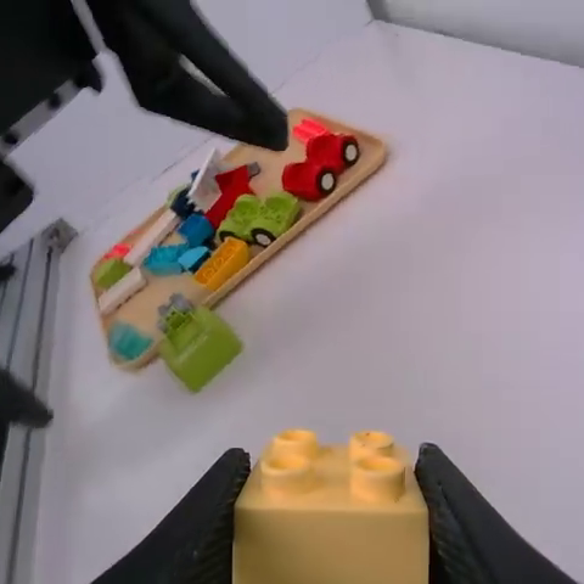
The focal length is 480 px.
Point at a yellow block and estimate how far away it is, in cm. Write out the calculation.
Pixel: (331, 517)
Endpoints: (235, 506), (425, 506)
Apparent size = 425 - 235 = 190 px
True size ≈ 3.0 cm
Depth = focal length * true size / apparent size = 480 * 3.0 / 190 = 7.6 cm
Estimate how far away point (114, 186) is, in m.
0.787
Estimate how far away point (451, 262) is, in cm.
38.8
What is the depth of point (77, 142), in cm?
73.0
